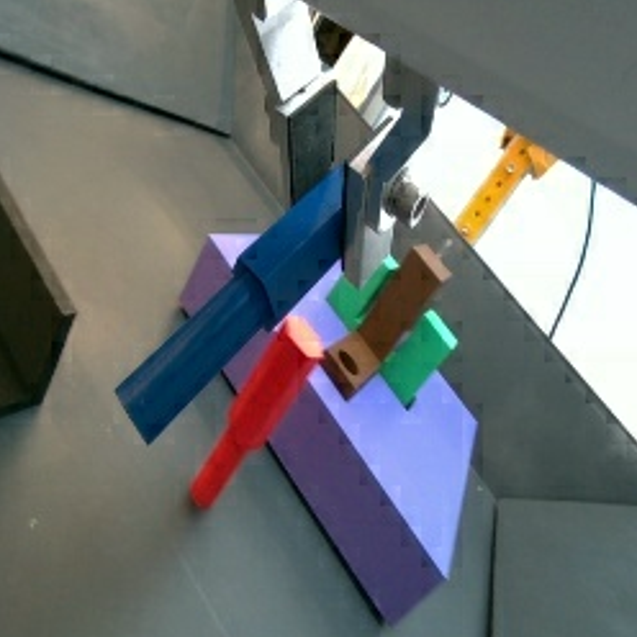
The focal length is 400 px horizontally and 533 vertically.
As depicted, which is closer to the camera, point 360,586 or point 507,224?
point 360,586

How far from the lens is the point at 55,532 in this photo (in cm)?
16.8

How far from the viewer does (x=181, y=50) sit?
1.707 ft

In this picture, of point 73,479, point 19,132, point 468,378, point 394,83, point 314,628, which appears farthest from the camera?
point 468,378

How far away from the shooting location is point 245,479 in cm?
25.6

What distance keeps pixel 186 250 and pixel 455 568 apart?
1.062 ft

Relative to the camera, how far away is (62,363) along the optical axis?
0.216 meters

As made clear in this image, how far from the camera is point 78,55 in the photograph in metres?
0.394

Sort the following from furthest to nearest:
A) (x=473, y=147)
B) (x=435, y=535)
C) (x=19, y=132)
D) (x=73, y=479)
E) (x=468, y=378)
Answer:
(x=473, y=147) → (x=468, y=378) → (x=19, y=132) → (x=435, y=535) → (x=73, y=479)

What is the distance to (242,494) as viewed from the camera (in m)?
0.247

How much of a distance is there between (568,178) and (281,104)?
0.559 m

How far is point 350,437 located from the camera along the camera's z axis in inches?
10.13

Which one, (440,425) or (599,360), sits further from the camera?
(599,360)

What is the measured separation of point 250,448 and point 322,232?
0.105 m

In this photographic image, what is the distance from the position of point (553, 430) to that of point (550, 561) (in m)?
0.140

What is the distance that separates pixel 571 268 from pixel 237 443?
0.528 m

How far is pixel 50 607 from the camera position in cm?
15.3

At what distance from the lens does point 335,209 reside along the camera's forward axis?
134 millimetres

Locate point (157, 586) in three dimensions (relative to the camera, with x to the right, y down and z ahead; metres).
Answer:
(-0.075, 0.094, 0.183)

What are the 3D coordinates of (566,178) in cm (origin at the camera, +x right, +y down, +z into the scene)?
(34.0, -14.4, 55.2)

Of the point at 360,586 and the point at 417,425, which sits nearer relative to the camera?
the point at 360,586

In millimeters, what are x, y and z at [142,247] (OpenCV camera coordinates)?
(-143, -43, 322)

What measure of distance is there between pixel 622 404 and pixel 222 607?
1.819 feet
